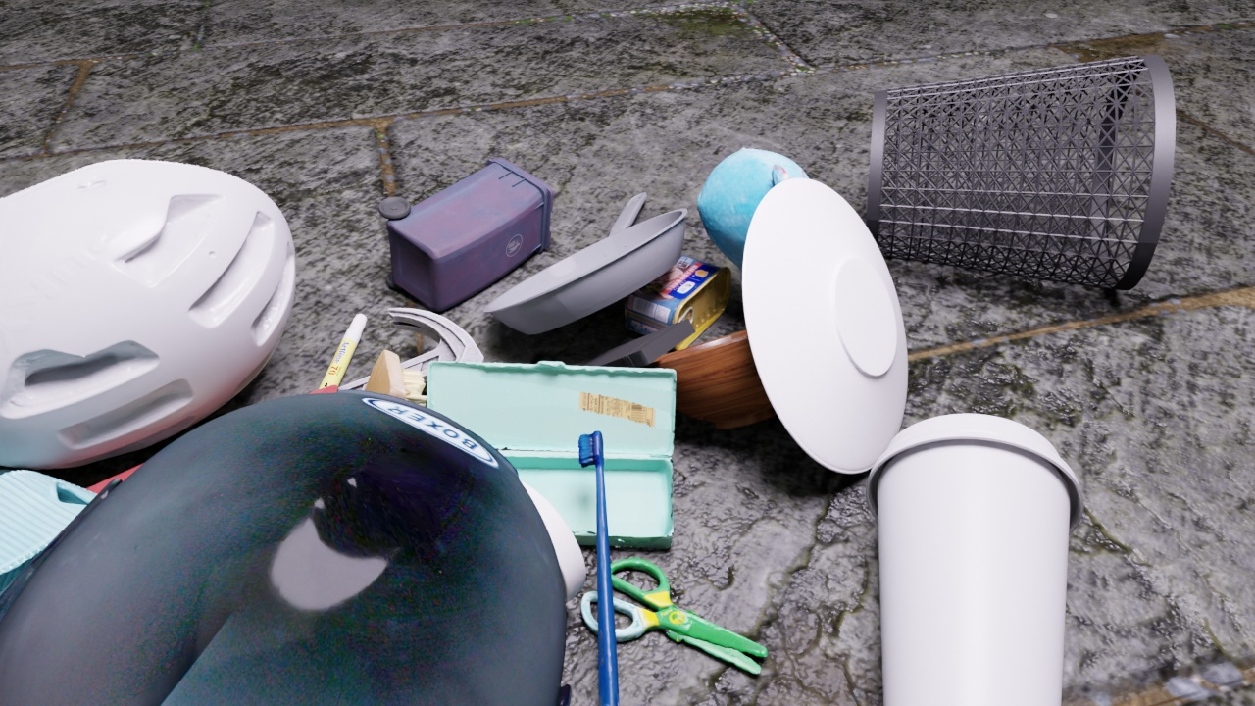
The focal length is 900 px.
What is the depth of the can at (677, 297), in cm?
83.4
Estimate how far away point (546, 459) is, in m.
0.630
